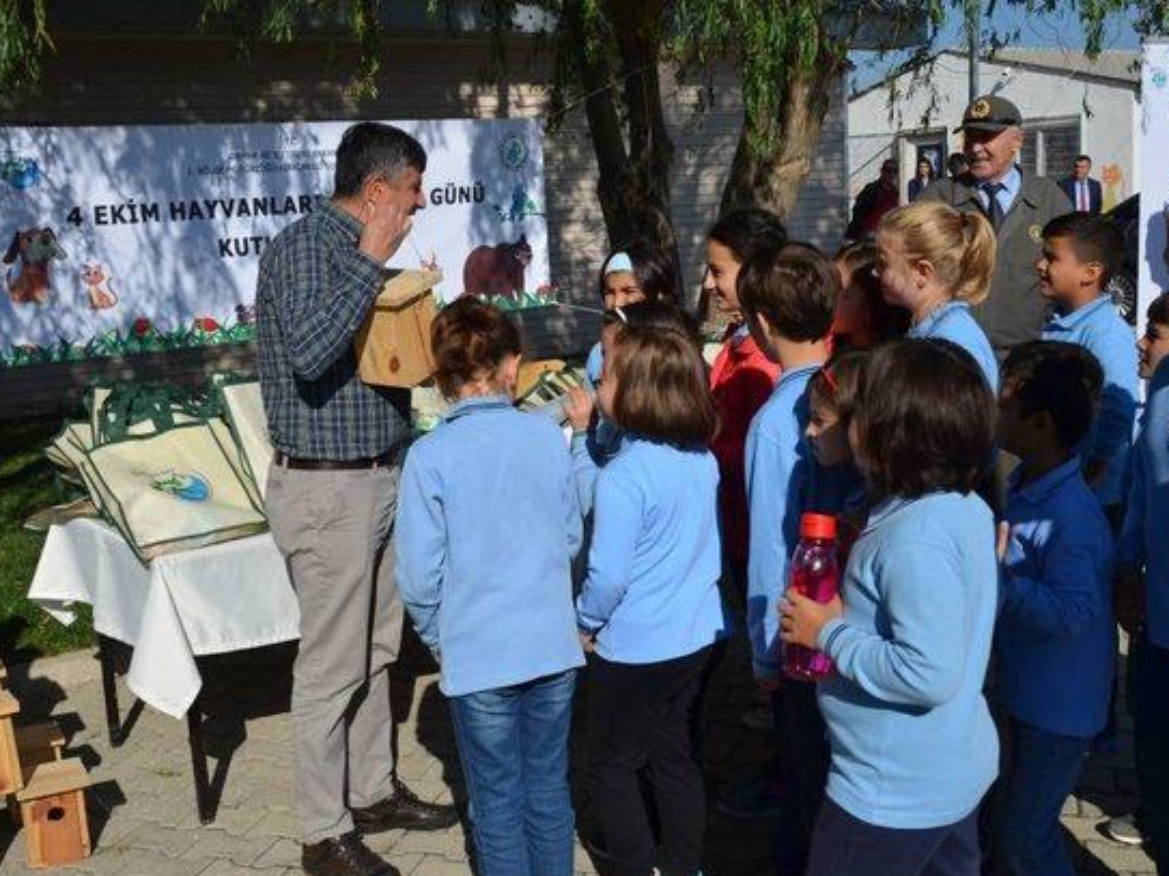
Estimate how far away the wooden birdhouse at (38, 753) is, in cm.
451.6
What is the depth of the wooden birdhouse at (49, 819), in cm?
425.4
